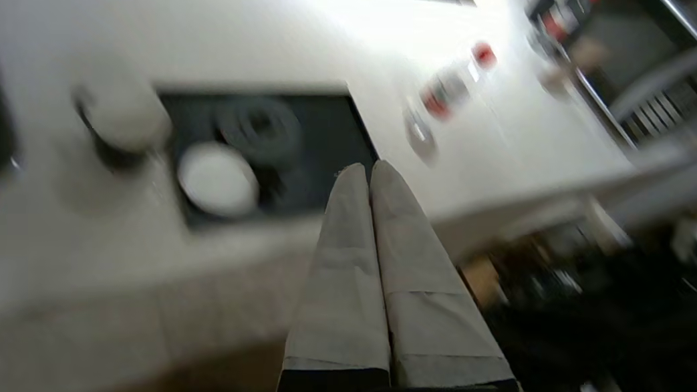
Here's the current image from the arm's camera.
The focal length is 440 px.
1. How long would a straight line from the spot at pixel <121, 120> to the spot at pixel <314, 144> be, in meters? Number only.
0.338
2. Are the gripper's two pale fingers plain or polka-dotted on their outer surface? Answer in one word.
Plain
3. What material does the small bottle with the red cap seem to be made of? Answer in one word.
Plastic
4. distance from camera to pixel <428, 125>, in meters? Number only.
0.877
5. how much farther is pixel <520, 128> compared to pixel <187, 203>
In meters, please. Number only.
0.502
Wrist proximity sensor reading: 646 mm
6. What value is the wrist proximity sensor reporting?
646 mm
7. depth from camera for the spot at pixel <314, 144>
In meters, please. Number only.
0.782
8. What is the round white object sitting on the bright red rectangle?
The rectangle is black, not red.
